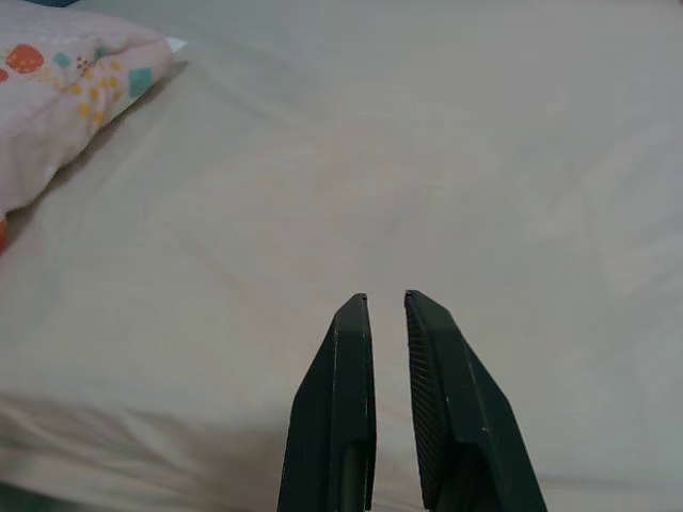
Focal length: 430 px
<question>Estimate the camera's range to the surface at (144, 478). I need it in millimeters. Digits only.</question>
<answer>318</answer>
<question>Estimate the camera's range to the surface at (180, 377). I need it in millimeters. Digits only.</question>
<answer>305</answer>
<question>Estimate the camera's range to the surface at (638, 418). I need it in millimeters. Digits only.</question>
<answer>247</answer>
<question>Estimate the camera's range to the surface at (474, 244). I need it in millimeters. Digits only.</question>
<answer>354</answer>
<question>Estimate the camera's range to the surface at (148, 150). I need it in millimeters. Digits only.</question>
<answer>516</answer>
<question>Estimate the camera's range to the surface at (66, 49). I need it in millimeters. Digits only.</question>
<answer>487</answer>
